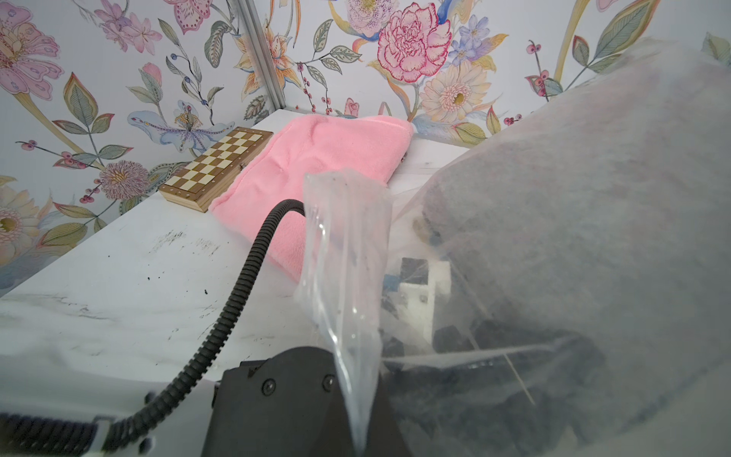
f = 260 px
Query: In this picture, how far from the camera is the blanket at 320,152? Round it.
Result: roughly 47 centimetres
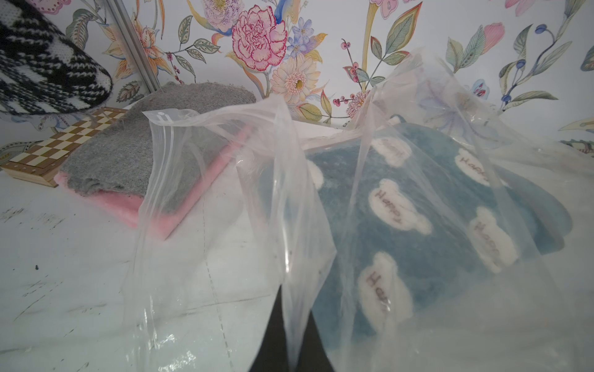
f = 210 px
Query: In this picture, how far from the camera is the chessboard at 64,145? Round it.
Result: roughly 45 centimetres
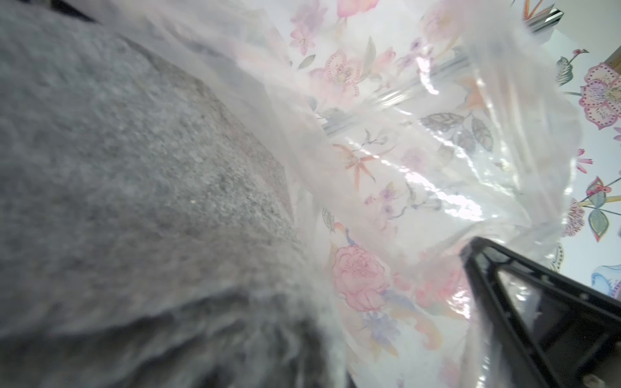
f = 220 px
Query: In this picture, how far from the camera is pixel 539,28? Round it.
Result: roughly 63 centimetres
